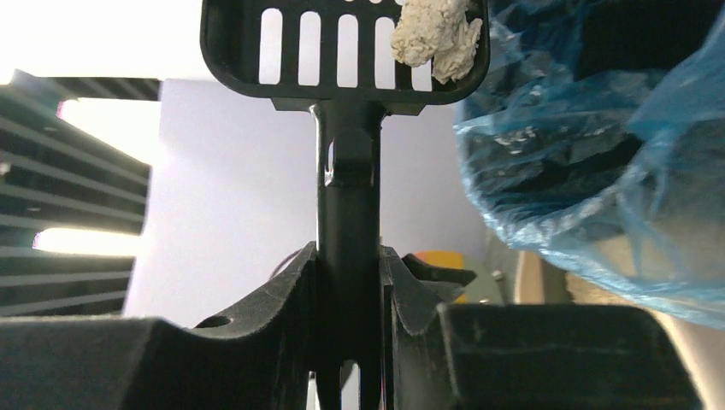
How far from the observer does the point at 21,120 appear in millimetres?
1853

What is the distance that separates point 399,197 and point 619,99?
0.782 metres

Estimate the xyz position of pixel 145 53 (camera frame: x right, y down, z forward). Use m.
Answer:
(-0.554, -0.372, 0.911)

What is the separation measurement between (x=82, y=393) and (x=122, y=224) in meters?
3.320

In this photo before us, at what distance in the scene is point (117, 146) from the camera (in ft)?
8.529

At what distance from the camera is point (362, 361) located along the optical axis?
120 mm

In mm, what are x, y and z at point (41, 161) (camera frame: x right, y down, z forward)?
(-1784, -225, 1996)

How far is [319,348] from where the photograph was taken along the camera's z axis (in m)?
0.120

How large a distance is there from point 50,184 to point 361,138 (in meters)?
2.664

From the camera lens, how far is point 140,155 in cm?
271.9

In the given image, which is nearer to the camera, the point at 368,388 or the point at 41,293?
the point at 368,388

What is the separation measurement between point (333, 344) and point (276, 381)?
0.179ft

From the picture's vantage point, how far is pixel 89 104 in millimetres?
2275

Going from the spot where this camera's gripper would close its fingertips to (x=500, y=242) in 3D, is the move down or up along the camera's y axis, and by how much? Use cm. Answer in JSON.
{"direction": "down", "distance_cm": 7.0}

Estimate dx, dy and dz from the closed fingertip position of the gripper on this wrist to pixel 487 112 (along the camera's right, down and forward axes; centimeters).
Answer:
(7.9, -7.5, 7.9)

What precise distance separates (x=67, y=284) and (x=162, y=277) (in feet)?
6.583

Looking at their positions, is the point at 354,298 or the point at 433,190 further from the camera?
the point at 433,190

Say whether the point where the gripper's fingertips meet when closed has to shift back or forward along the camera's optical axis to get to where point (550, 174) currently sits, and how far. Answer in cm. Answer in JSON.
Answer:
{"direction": "forward", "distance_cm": 4.2}

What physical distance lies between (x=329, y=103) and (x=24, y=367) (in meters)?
0.107

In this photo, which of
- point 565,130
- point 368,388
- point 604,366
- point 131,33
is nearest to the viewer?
point 604,366

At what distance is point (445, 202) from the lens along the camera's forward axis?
96.9 cm

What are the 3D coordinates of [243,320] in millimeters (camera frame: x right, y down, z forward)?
(-25, 23, 73)

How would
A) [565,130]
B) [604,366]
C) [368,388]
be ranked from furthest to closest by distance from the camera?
1. [565,130]
2. [368,388]
3. [604,366]

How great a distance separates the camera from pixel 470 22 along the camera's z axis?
141mm

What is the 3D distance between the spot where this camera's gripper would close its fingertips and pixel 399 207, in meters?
0.816

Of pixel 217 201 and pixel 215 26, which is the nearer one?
pixel 215 26

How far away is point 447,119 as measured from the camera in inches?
38.72
